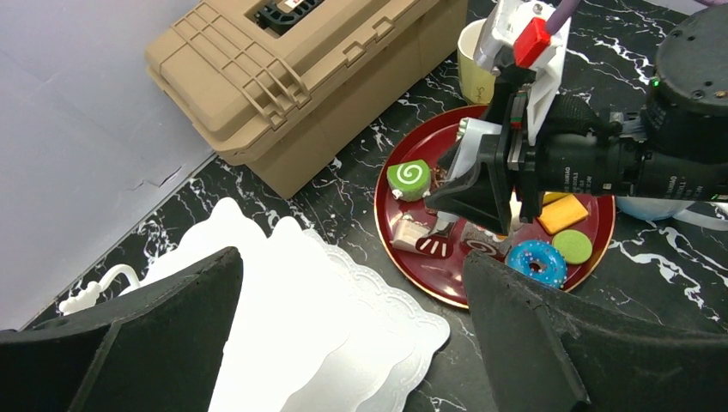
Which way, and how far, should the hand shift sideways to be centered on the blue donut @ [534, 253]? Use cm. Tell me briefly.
Around 21.5 cm right.
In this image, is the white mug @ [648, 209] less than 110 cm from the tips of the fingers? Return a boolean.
true
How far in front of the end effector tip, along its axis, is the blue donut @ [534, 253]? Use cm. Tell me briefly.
Still 16.1 cm.
